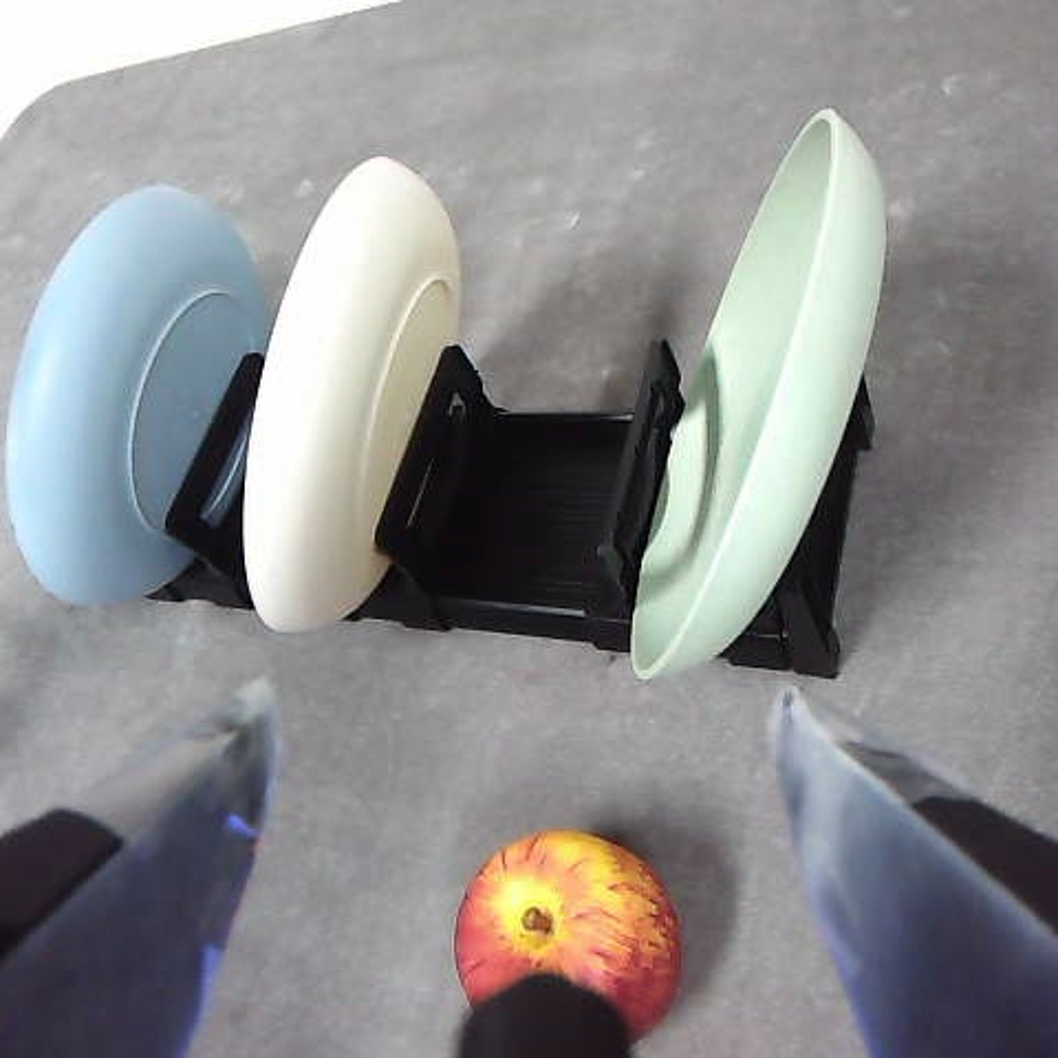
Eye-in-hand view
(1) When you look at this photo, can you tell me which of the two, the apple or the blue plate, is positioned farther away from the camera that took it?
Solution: blue plate
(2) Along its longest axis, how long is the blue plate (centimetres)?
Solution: 18.6
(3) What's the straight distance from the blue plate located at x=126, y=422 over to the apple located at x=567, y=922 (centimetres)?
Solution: 26.7
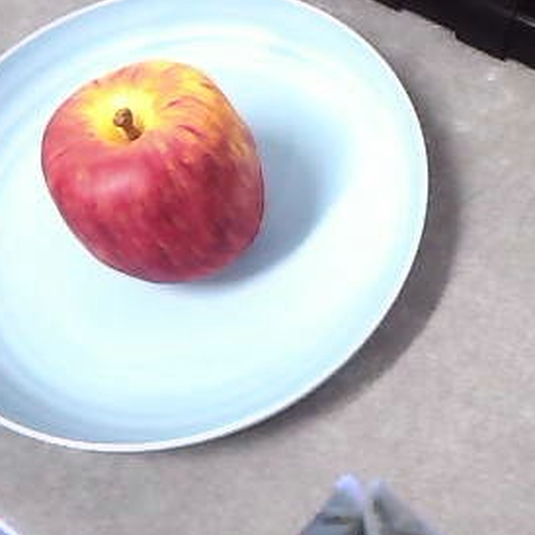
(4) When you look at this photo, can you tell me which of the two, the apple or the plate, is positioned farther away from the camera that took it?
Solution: plate
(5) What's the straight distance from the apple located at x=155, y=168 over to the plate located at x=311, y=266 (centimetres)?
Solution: 7.8
